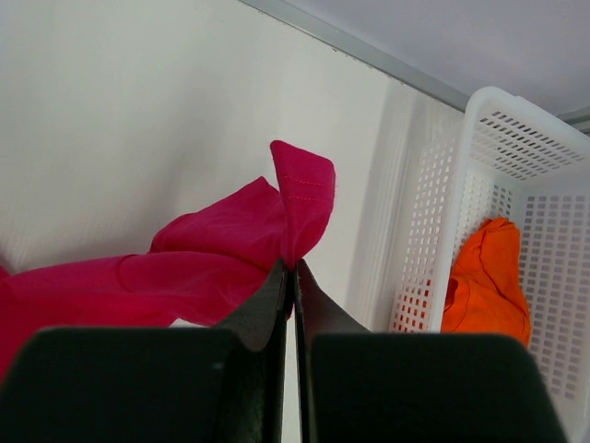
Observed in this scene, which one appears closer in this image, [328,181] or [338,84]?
[328,181]

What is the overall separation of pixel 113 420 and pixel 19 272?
32.8 cm

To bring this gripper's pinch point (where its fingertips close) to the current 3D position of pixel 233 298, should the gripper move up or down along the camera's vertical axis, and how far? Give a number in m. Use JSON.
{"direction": "down", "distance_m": 0.026}

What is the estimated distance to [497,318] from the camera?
42.0 centimetres

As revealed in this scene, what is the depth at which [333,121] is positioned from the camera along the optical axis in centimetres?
39.6

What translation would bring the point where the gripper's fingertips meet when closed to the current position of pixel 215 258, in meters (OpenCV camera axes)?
(-0.050, 0.006, 0.085)

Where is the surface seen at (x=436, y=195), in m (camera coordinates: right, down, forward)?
(0.143, -0.026, 0.366)

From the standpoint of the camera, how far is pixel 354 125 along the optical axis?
406 mm

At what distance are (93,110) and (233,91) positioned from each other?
0.412 ft

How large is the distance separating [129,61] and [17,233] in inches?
6.76

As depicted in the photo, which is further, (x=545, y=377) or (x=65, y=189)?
(x=545, y=377)

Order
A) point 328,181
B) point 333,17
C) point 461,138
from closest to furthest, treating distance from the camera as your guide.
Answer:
point 328,181 → point 461,138 → point 333,17

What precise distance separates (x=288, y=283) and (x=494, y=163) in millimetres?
440

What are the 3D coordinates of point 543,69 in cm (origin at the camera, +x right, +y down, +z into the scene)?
(28.5, -17.5, 41.2)

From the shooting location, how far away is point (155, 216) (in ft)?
1.06

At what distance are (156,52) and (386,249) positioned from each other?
313 millimetres

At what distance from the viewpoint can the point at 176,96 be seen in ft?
1.09

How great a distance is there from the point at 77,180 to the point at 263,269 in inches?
7.78

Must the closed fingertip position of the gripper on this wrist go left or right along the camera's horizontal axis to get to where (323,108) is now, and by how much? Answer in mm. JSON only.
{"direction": "right", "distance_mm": 32}

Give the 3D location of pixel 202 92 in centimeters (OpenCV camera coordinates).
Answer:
(-8.9, -12.2, 34.1)

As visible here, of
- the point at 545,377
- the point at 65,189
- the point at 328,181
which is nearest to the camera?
the point at 328,181

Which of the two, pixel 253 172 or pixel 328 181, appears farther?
pixel 253 172

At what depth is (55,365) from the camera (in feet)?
0.10

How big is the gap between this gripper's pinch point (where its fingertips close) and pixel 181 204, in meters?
0.21

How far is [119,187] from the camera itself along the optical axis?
0.31m

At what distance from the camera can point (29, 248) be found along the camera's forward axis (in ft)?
0.94

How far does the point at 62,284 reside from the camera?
0.26 m
